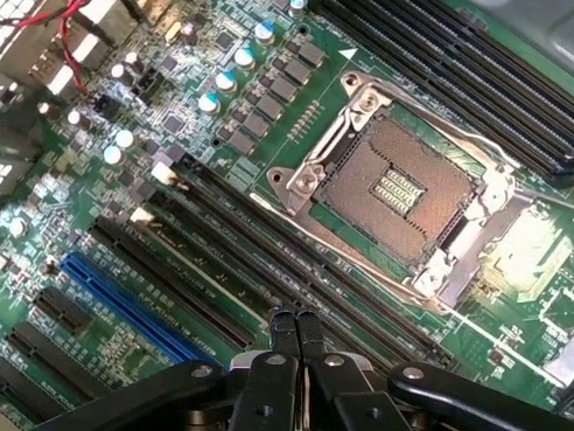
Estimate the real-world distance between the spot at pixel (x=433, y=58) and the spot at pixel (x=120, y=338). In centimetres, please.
about 19 cm
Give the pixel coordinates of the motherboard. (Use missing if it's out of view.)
(x=239, y=143)
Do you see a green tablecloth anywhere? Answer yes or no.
no
